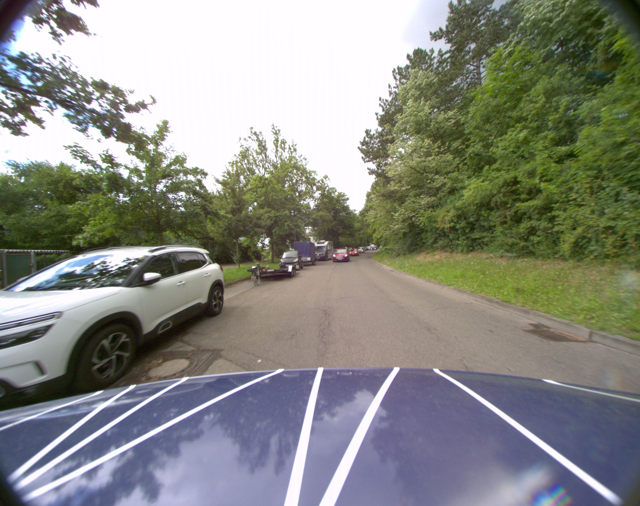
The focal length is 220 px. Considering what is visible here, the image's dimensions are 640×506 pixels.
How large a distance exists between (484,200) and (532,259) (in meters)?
3.78

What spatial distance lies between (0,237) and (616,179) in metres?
31.3

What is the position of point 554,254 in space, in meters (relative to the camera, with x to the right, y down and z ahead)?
(7.08, -0.02, 6.83)

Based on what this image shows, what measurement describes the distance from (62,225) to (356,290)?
20.6 m

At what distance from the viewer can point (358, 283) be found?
9607 millimetres

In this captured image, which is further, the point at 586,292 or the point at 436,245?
the point at 436,245

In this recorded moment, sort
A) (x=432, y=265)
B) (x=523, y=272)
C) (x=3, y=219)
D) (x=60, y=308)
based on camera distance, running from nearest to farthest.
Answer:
(x=60, y=308) < (x=523, y=272) < (x=432, y=265) < (x=3, y=219)

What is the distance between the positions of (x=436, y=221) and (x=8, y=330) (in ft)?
54.1

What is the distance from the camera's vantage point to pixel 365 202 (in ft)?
181

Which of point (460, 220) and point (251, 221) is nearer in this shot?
point (460, 220)

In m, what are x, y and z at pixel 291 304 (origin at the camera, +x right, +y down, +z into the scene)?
(-0.95, 1.52, 7.07)

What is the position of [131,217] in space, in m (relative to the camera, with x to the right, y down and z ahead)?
(-7.49, -1.48, 8.87)

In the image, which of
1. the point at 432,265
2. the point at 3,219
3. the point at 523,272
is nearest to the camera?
the point at 523,272

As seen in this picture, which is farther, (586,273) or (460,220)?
(460,220)

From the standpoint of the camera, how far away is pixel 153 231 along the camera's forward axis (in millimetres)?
8942

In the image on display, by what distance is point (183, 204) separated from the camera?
28.4 feet

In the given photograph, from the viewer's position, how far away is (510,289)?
576 centimetres

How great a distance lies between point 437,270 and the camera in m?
10.2

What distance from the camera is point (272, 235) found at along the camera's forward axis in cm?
2527

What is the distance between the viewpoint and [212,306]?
17.3 ft

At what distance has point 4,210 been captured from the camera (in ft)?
45.9

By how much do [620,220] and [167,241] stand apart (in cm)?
2574

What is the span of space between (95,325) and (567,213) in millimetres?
10038
